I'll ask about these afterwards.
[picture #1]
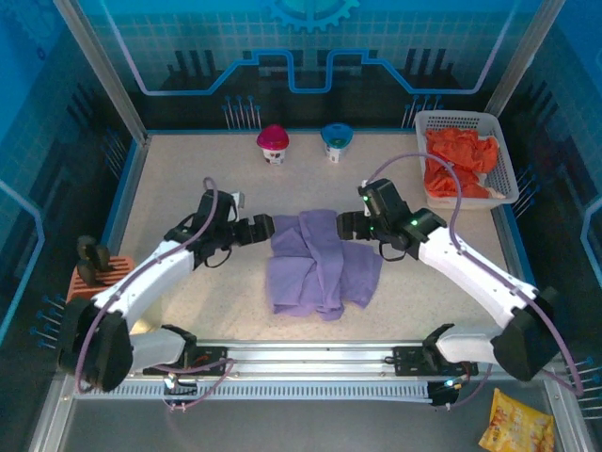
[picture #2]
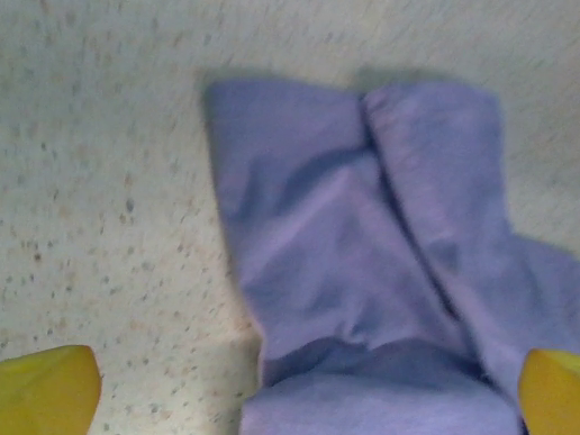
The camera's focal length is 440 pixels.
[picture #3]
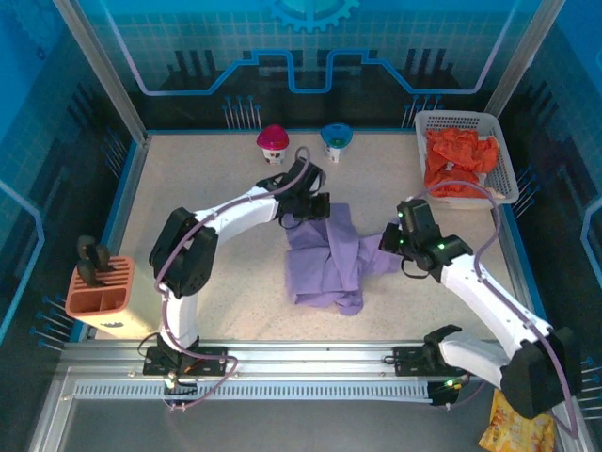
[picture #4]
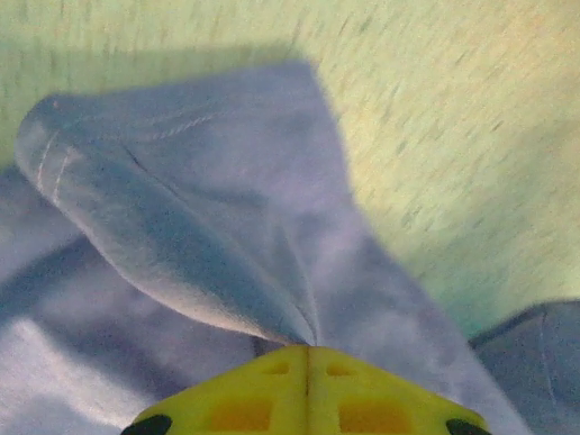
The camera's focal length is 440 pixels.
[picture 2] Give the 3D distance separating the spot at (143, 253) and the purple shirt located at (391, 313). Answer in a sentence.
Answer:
In the real scene, the spot at (143, 253) and the purple shirt located at (391, 313) are separated by 13.2 centimetres, point to point.
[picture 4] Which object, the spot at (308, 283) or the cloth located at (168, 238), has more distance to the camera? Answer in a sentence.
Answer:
Depth comparison of the spot at (308, 283) and the cloth located at (168, 238): the farther is the spot at (308, 283).
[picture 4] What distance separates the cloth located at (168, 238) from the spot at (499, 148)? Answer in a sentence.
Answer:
The distance from the cloth located at (168, 238) to the spot at (499, 148) is 19.8 centimetres.
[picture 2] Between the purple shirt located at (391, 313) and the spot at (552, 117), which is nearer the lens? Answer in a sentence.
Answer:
Between the spot at (552, 117) and the purple shirt located at (391, 313), the one closer to the camera is the purple shirt located at (391, 313).
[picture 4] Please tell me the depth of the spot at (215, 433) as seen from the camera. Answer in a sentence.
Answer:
From where the picture was taken, the spot at (215, 433) is about 6.1 centimetres away.
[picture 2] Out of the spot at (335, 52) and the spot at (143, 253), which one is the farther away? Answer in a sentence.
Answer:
From the camera's viewpoint, the farther of the spot at (335, 52) and the spot at (143, 253) is the spot at (335, 52).
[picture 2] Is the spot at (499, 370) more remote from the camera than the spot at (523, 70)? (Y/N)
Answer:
N
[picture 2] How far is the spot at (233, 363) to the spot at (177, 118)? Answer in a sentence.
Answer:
Going straight from the spot at (233, 363) to the spot at (177, 118) covers 11.9 centimetres.
